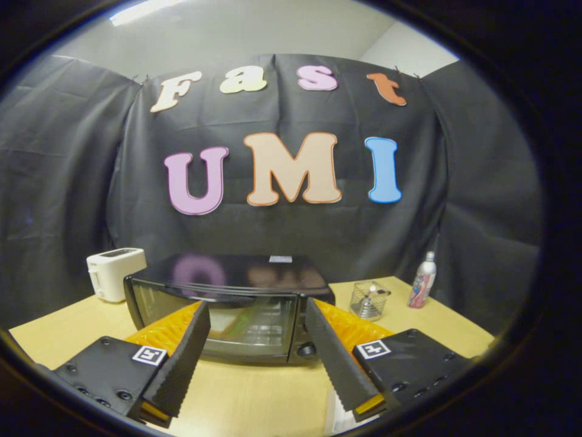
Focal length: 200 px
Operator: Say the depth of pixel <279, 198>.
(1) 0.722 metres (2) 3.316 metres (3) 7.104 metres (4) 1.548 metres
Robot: (1)
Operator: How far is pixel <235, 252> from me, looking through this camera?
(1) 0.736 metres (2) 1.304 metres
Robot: (1)
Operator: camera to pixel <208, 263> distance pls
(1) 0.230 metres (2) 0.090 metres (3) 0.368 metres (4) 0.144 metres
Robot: (3)
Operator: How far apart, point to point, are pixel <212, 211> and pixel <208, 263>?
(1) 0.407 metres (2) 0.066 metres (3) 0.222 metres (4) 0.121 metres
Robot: (1)
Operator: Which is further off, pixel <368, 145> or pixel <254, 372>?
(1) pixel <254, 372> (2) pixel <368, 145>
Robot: (2)
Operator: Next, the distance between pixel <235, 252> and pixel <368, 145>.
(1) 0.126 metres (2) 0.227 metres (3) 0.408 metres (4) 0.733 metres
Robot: (4)
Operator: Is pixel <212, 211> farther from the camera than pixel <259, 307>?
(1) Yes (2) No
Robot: (1)
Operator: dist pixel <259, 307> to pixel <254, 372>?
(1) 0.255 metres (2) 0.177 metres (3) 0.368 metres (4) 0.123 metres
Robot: (2)
